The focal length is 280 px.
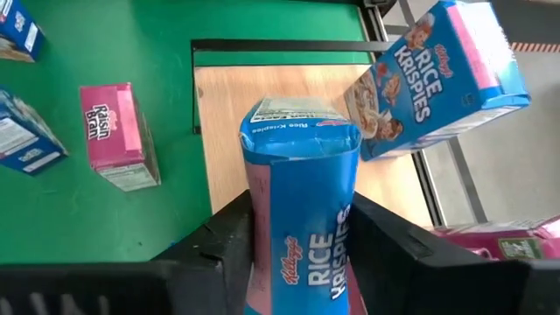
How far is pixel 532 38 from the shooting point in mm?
2083

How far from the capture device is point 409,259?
61 millimetres

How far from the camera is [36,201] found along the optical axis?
1.012 feet

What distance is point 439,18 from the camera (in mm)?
172

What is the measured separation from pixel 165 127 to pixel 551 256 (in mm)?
373

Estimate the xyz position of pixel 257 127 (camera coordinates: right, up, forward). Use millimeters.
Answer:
(-6, 8, 83)

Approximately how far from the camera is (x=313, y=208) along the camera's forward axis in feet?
0.26

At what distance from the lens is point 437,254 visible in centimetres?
6.1

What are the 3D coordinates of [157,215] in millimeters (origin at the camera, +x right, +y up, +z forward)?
(-142, -71, 338)

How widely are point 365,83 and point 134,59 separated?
12.27 inches

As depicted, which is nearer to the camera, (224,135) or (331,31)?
(224,135)

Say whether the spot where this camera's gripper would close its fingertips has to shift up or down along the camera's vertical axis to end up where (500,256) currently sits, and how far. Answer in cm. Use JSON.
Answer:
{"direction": "down", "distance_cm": 3.5}

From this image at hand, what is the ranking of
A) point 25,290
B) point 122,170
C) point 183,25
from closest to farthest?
1. point 25,290
2. point 122,170
3. point 183,25

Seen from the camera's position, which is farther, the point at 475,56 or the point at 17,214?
the point at 17,214

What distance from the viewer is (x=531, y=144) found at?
5.852ft

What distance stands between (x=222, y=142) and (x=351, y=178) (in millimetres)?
165

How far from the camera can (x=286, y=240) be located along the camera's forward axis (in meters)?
0.08

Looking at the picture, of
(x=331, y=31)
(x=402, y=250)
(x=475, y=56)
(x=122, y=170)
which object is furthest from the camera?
(x=331, y=31)

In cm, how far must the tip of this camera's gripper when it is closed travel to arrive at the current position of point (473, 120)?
13.9

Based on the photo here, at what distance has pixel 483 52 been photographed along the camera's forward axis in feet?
0.53

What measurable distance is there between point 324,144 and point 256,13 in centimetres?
44.7

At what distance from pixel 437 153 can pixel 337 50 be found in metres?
1.56

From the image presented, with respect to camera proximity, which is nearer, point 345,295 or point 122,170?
point 345,295

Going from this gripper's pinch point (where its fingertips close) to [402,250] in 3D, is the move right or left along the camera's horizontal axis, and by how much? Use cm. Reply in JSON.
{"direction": "right", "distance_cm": 1.8}

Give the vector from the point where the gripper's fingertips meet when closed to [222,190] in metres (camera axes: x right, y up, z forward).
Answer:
(-0.053, -0.008, 0.113)

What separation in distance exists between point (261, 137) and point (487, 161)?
199.5cm

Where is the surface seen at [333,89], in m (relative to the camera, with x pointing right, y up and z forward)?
(0.055, 0.065, 0.277)
